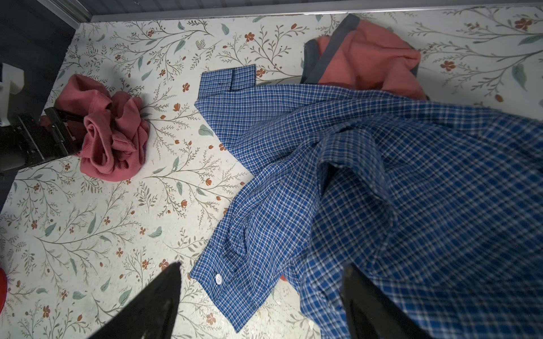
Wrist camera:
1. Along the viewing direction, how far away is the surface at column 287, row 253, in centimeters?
Approx. 19.5 cm
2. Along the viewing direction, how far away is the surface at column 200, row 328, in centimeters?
Approx. 26.6 cm
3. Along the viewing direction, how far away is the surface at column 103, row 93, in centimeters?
Approx. 35.2 cm
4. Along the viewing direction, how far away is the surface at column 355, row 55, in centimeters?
Approx. 23.3 cm
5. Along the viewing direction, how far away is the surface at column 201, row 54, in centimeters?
Approx. 36.4 cm
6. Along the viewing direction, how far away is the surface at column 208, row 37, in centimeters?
Approx. 36.9 cm
